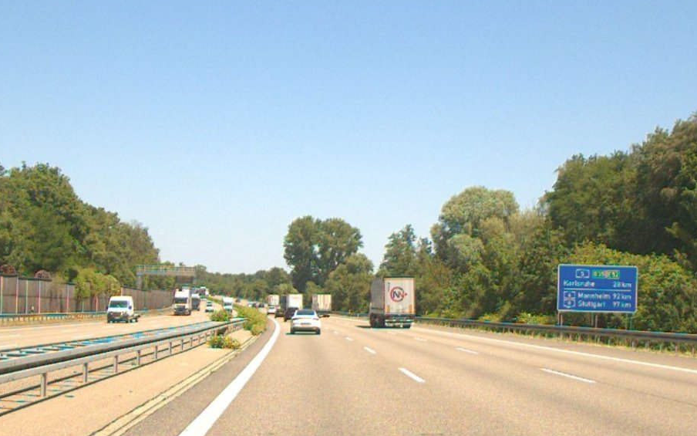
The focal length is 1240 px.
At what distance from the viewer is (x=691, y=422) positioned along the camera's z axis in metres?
17.0

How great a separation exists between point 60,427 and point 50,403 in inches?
141

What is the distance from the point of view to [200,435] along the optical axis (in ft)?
48.9

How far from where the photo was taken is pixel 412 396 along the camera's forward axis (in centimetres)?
2163

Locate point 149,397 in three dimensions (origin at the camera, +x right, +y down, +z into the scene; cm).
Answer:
(-343, 294, 2122)

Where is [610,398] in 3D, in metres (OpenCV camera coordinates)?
(4.53, 2.97, 21.44)

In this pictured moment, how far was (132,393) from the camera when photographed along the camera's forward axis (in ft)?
72.5

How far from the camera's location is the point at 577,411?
18.7m

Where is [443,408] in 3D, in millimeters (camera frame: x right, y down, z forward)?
(1469, 2804, 19075)

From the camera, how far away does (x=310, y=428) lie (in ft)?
51.9

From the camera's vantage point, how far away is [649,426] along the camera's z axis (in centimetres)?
1633

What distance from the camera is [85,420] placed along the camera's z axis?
16.7m

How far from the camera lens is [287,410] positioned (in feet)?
61.4
